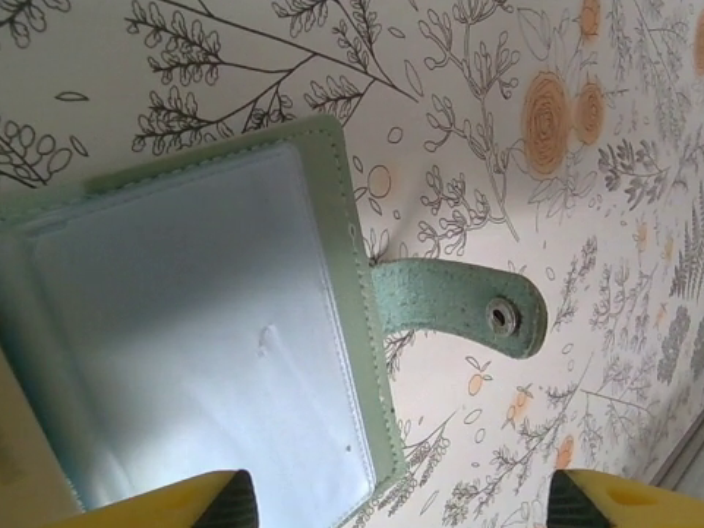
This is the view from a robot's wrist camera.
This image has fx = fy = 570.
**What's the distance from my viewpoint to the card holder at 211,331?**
12.1 cm

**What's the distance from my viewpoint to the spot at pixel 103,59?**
10.2 cm

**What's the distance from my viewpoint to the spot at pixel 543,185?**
22.1 cm

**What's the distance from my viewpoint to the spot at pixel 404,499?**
18.1 cm

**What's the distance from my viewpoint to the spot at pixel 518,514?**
24.3 cm

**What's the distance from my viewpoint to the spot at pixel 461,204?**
18.3 cm

